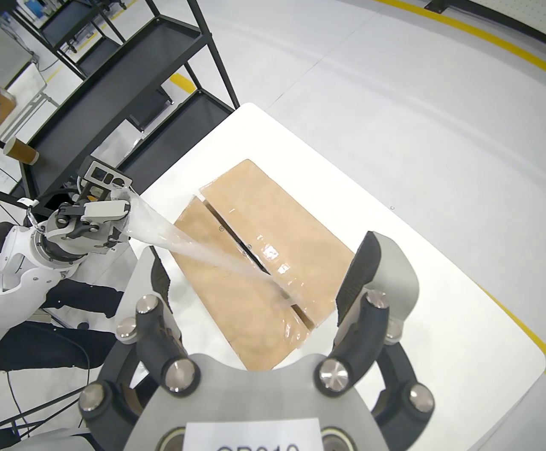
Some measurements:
In the comparison between the surface at (477, 335) and the surface at (56, 129), the closer to the camera is the surface at (477, 335).
The range from the camera to the surface at (134, 22) is 227 centimetres.
Between the surface at (356, 267) and the surface at (364, 83), the more distant from the lens is the surface at (364, 83).
From the viewpoint of this photo, the surface at (340, 183) is 52 centimetres away.
Measured from the camera, the surface at (282, 115) is 143 centimetres away.
Measured in 3D, the distance from the surface at (356, 267) to the surface at (134, 22) is 373 centimetres.
